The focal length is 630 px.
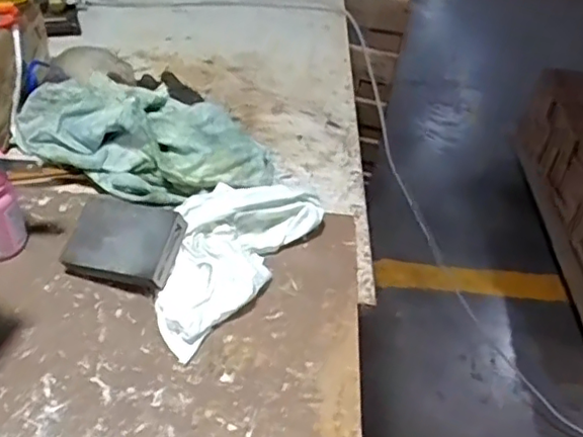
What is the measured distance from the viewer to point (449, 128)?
2712mm

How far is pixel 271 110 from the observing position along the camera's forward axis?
0.93m

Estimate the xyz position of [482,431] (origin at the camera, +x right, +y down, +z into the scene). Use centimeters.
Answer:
(47.2, 52.8, 154.9)

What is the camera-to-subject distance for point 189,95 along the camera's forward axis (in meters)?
0.90

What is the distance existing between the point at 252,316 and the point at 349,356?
9.8cm

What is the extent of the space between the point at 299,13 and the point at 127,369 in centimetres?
83.8

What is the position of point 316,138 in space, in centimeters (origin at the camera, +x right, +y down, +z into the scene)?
(3.4, -11.1, 86.0)

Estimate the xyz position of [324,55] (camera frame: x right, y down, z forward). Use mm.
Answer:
(55, -273, 1044)

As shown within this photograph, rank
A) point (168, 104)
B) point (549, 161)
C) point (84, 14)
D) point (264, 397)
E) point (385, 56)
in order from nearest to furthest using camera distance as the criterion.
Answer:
point (264, 397) < point (168, 104) < point (84, 14) < point (385, 56) < point (549, 161)

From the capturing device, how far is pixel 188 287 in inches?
22.72

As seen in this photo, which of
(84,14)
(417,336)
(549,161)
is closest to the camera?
(84,14)

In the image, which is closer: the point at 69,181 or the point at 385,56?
the point at 69,181

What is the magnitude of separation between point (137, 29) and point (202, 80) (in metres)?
0.26

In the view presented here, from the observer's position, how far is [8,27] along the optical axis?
0.77 meters

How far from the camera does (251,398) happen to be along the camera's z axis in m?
0.51

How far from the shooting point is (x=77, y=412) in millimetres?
488

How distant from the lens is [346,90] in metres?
0.97

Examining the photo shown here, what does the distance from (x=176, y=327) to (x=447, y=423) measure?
47.24 inches

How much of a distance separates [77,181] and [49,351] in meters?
0.26

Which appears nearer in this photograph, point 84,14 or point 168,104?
point 168,104

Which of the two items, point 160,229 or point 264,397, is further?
point 160,229

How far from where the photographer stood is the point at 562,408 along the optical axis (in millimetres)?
1587

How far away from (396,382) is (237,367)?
118.8cm
